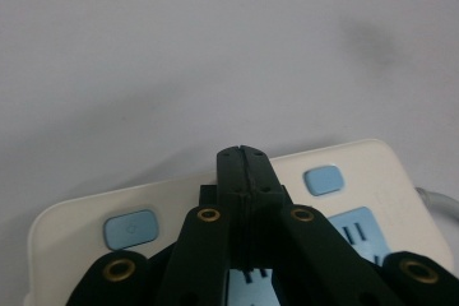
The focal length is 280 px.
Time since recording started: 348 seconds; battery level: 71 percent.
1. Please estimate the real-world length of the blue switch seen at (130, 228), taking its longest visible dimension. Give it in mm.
around 19 mm
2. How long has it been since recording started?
It has been 348 seconds since recording started.
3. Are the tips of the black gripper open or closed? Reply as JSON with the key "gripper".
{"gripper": "closed"}
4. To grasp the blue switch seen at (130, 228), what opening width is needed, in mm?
around 11 mm
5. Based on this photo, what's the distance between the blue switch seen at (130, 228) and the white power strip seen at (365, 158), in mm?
around 113 mm
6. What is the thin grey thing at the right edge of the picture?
A cable
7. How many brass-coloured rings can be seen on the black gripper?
Four rings
